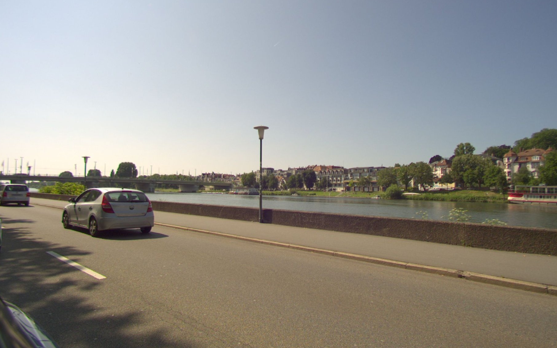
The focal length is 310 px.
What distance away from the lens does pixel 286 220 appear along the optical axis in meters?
11.9

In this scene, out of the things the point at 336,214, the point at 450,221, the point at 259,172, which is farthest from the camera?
the point at 259,172

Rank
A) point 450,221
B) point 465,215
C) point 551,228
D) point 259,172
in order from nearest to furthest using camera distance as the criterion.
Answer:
1. point 551,228
2. point 450,221
3. point 465,215
4. point 259,172

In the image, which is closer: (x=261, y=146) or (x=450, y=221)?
(x=450, y=221)

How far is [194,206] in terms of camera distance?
52.0ft

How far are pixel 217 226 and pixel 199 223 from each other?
4.74 ft

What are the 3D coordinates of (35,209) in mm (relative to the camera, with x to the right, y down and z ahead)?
(-16776, 2383, 20928)

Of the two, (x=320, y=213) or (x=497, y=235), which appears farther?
(x=320, y=213)

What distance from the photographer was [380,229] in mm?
9496

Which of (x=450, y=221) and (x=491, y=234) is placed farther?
(x=450, y=221)

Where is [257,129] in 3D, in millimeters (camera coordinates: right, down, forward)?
(-882, -1842, 12868)

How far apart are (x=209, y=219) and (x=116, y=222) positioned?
6342 millimetres

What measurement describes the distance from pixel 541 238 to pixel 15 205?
28604mm

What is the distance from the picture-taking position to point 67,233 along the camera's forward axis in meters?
9.83

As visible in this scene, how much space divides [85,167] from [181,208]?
603 inches

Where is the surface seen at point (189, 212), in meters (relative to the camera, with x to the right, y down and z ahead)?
(-4.75, 1.96, 16.19)

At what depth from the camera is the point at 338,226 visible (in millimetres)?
10429

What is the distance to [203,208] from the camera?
604 inches

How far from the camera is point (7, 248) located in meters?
7.20

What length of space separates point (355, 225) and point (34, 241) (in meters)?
9.21

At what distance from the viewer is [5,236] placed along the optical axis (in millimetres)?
8909

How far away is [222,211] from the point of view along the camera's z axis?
14.4 metres

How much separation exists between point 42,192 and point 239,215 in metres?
36.3
